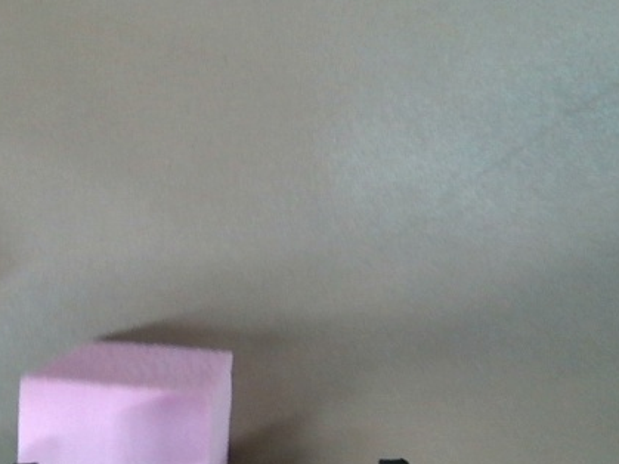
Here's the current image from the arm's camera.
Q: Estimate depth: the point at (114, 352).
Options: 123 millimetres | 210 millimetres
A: 210 millimetres
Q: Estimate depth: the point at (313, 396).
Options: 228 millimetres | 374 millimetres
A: 228 millimetres
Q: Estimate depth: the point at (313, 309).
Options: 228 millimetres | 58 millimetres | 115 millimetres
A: 228 millimetres
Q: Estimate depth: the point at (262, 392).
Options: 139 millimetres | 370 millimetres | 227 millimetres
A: 227 millimetres
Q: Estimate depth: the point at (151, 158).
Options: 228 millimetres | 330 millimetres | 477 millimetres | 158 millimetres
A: 228 millimetres
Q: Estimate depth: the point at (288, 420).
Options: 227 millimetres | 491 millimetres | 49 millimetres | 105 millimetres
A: 227 millimetres
